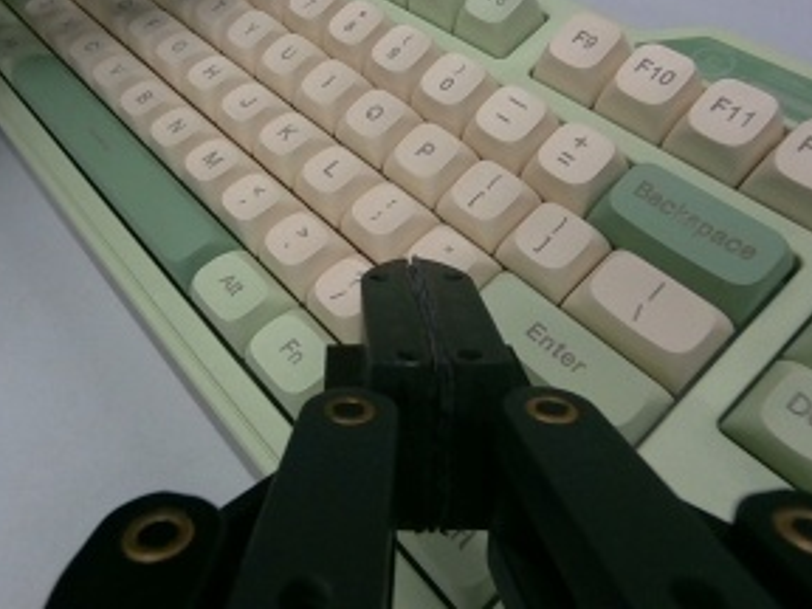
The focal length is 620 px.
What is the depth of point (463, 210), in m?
0.14
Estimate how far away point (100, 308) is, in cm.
18.0
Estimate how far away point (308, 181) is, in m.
0.15
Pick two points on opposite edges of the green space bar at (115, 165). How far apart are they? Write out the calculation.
Actual size: about 1.7 cm
Edge pixels: (94, 184), (141, 143)
Size in pixels = sqrt((141 - 94)^2 + (184 - 143)^2) = 62 px
